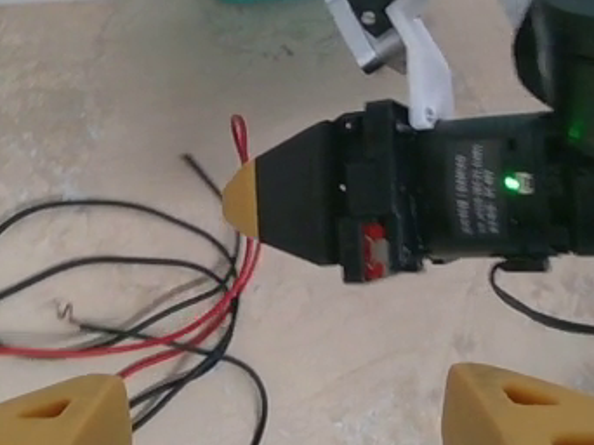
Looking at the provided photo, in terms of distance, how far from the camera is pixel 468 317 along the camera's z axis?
532mm

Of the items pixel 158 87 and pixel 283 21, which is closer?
pixel 158 87

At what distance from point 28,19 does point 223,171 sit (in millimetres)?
146

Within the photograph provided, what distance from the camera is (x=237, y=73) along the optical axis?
0.46 metres

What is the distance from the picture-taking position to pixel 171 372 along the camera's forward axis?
36.4 centimetres

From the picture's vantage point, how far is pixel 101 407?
0.276 feet

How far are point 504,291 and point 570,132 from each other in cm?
37.7

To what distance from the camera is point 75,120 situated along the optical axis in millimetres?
372

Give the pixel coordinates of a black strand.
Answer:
[91, 205]

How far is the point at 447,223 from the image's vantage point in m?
0.26

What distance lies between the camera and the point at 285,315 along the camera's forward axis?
42.3cm

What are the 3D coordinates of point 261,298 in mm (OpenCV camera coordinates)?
(-22, 45, 415)

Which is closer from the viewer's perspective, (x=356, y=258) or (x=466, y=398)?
(x=466, y=398)

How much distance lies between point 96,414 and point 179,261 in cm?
30.6

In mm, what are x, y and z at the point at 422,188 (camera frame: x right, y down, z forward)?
(48, -13, 260)

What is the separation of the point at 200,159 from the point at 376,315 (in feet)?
0.53

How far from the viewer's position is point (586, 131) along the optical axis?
0.21 metres

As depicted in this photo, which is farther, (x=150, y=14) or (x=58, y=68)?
(x=150, y=14)
